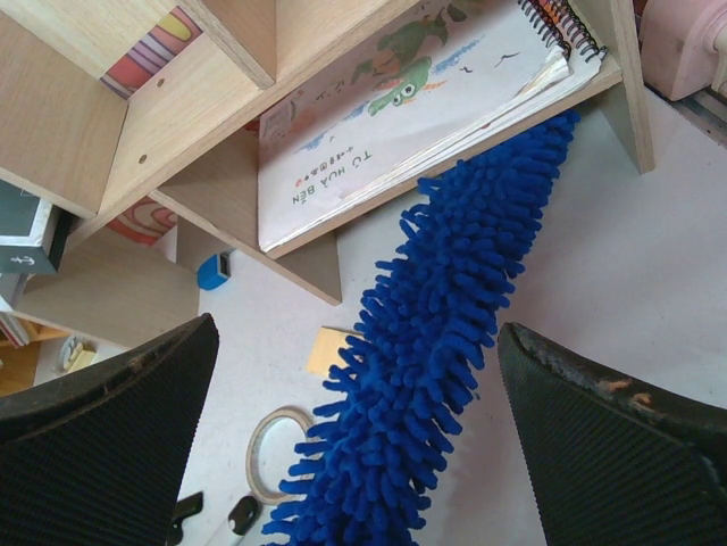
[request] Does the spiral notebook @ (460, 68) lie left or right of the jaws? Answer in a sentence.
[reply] From the hand's current position, the spiral notebook @ (460, 68) is to the right.
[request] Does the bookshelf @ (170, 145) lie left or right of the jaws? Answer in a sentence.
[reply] From the hand's current position, the bookshelf @ (170, 145) is to the left.
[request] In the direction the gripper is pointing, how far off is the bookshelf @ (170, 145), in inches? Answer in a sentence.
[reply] The along-axis distance from the fingertips to the bookshelf @ (170, 145) works out to 7.8 inches.
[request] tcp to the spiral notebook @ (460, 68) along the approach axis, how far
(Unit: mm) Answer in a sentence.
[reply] The fingertips would draw even with the spiral notebook @ (460, 68) after a forward move of 263 millimeters.
